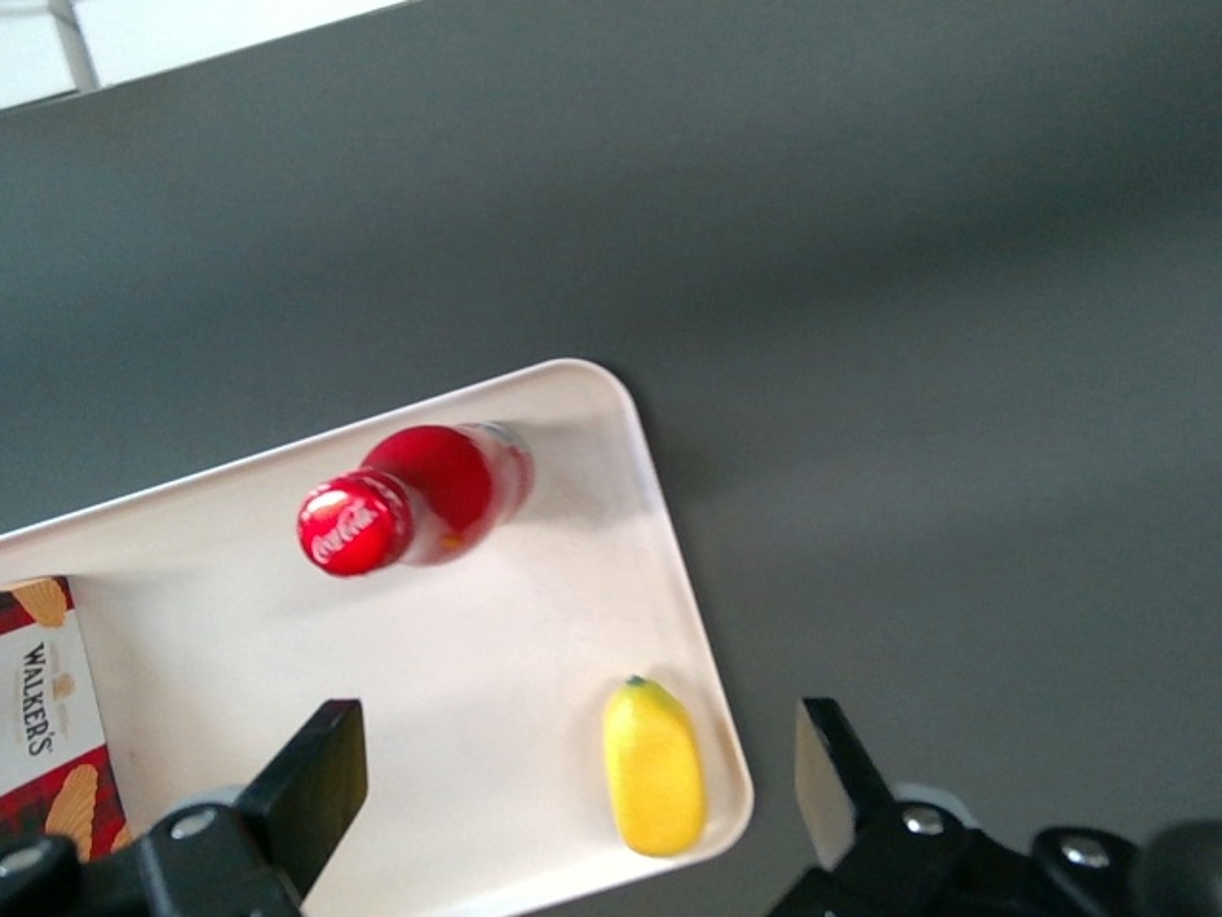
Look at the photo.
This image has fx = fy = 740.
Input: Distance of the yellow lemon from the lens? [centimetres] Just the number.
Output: 33.6
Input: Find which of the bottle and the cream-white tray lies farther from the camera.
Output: cream-white tray
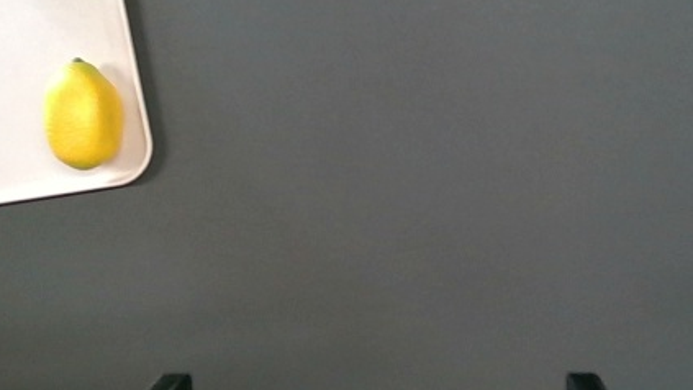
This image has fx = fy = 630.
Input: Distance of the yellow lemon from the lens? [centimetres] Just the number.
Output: 48.0
